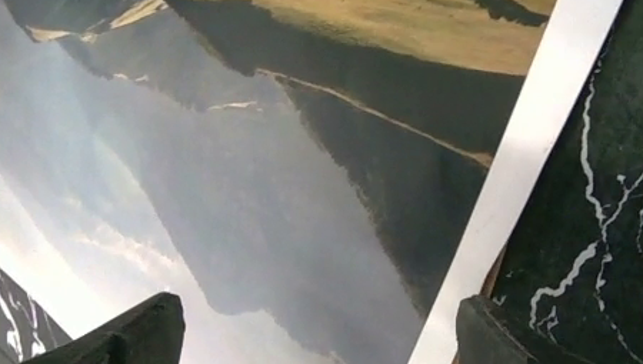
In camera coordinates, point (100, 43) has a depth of 24.7 cm.
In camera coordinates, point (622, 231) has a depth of 13.2 cm.
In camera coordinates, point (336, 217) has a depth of 18.5 cm.
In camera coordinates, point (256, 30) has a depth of 18.8 cm.
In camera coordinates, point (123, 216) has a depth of 27.0 cm.
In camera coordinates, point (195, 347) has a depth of 26.1 cm.
